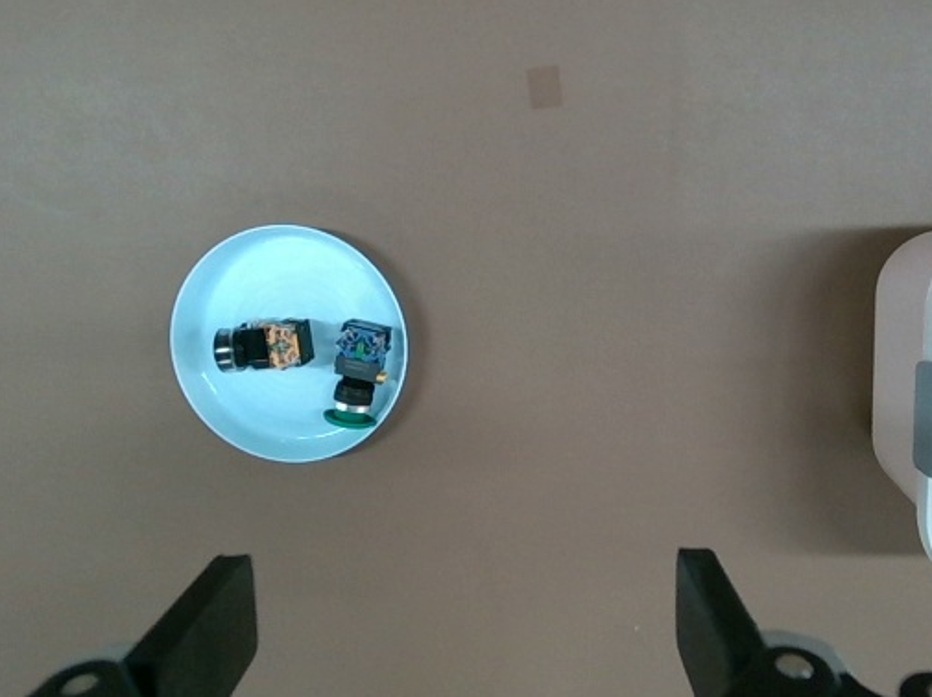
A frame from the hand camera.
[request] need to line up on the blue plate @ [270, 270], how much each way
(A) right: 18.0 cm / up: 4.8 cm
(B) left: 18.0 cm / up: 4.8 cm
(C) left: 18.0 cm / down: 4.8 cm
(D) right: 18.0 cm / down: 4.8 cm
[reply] B
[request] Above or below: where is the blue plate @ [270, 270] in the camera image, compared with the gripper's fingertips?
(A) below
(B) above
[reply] B
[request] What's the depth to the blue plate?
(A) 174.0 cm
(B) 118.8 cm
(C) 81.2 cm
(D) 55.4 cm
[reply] D
